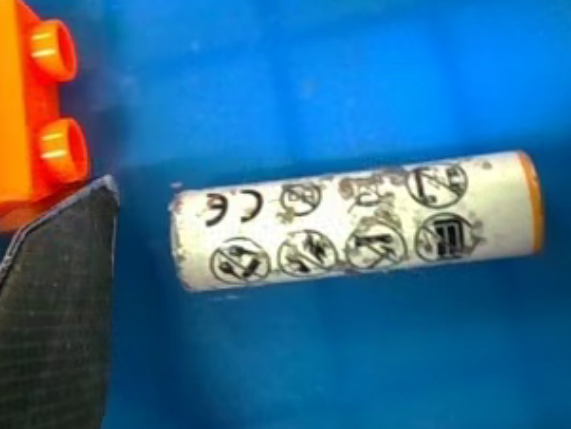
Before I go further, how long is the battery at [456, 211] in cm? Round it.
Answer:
5cm
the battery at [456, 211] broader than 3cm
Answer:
nope
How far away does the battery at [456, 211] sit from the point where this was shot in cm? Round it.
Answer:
9cm
